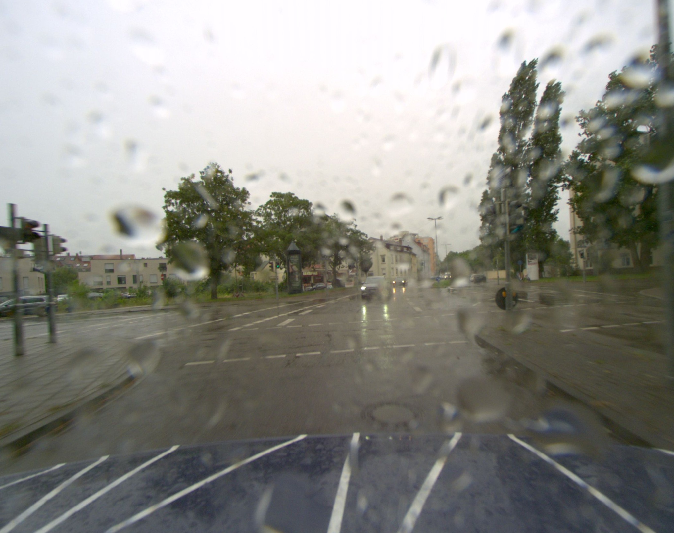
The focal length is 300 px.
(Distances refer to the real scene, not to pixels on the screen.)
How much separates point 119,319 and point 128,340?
8.34 meters

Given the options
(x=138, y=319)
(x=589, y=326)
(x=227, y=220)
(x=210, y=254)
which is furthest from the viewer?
(x=210, y=254)

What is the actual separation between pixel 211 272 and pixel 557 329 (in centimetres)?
2678

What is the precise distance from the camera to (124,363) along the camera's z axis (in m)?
6.59

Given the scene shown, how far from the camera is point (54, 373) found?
19.9 feet

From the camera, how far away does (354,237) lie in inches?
1545

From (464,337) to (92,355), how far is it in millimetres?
9399

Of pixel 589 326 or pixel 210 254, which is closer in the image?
pixel 589 326

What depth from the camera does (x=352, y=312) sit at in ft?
46.1

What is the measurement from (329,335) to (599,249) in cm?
5706

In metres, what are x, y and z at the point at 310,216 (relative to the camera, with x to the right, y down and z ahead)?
(-2.89, -5.56, 34.82)

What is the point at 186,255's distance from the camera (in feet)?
104

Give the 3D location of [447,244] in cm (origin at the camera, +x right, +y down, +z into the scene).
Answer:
(2624, -507, 6953)

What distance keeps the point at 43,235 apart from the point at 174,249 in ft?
55.5

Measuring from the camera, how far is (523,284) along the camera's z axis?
33665 millimetres

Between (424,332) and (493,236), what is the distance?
43.8 m

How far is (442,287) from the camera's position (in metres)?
35.7

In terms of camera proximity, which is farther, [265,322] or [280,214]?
[280,214]

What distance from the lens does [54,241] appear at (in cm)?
943

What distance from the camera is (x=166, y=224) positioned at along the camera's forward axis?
89.9 ft

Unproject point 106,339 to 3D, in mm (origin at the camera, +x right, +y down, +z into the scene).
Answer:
(-7843, 2514, 10788)

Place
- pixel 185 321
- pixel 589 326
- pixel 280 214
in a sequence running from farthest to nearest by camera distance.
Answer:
pixel 280 214, pixel 185 321, pixel 589 326

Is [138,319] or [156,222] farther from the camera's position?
[156,222]
